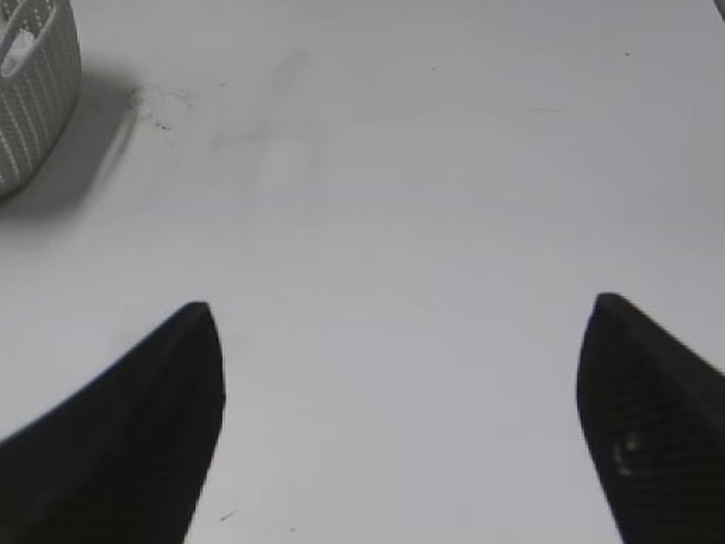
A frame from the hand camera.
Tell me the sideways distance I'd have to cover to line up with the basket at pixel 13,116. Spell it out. Left: eight inches
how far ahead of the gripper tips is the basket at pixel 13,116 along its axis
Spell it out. Eleven inches
